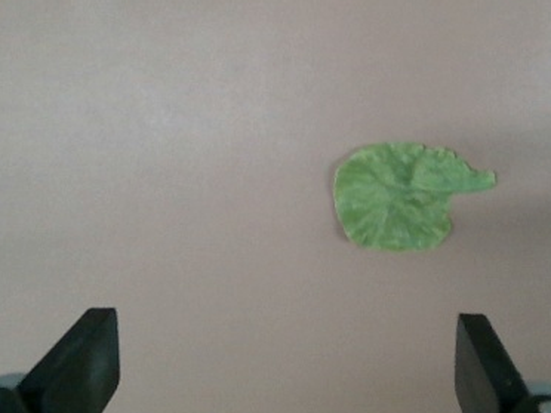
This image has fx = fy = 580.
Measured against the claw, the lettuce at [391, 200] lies right.
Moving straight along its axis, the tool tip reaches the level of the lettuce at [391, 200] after thirty-eight centimetres.
